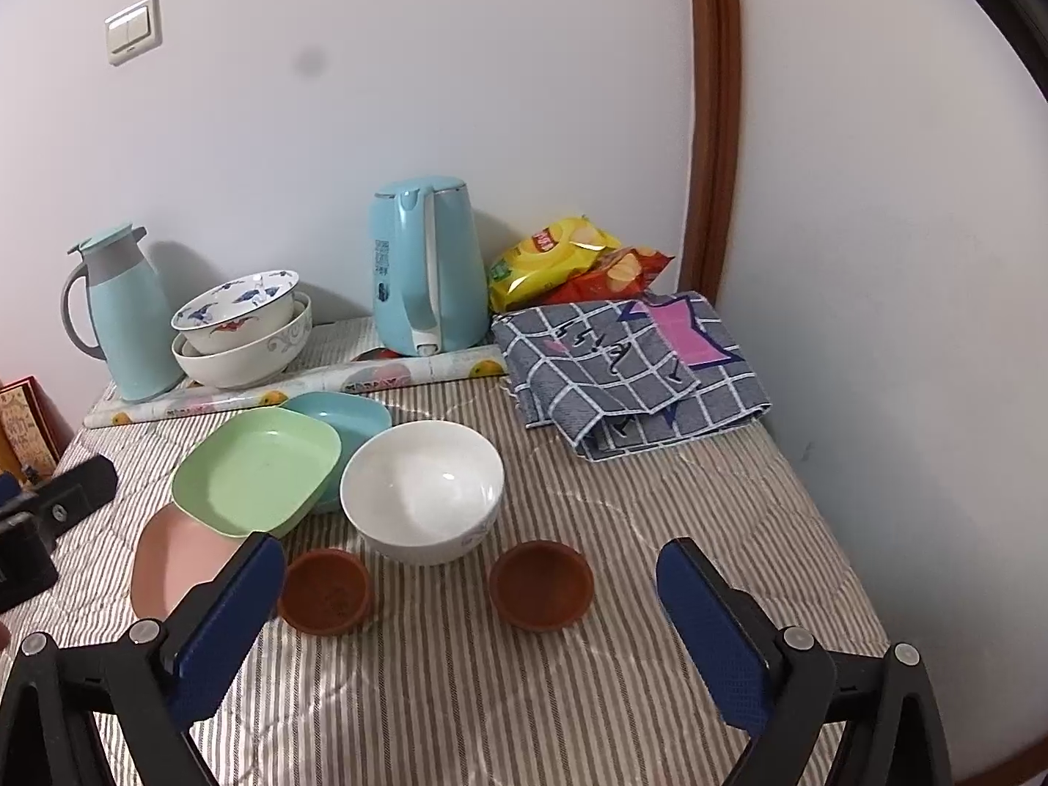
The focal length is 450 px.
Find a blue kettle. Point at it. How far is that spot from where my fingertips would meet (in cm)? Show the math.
Where the fingertips would meet: at (474, 536), depth ~ 12.9 cm
Blue kettle: at (426, 256), depth ~ 42.0 cm
Forward = object depth - fingertip depth = 42.0 - 12.9 = 29.1 cm
Right of the fingertips ~ -4.4 cm
Down from the fingertips ~ -18.7 cm
Distance = sqrt(forward**2 + right**2 + down**2) = sqrt(29.1**2 + (-4.4)**2 + (-18.7)**2) = 34.9 cm
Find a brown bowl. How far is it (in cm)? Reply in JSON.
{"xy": [540, 584], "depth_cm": 30.6}
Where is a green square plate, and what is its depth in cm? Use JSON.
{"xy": [263, 468], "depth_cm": 37.8}
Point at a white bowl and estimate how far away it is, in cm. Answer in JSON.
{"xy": [422, 488], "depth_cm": 37.4}
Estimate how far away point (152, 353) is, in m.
0.505
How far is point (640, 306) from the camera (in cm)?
46.9
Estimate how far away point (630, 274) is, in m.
0.484
